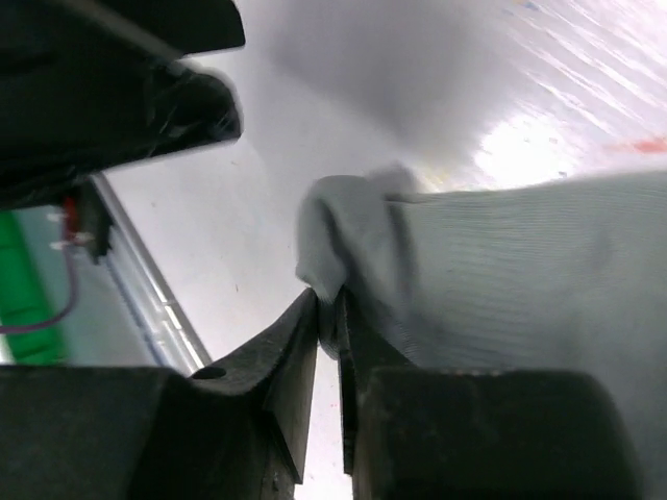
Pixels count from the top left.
> Could you check if point (x=184, y=93) is closer to the camera than 100 mm? Return a boolean.
True
> the depth at point (x=534, y=30)?
It's about 97 mm away.
> In this picture, how far from the camera is point (x=341, y=175)?
Estimated at 148 mm.
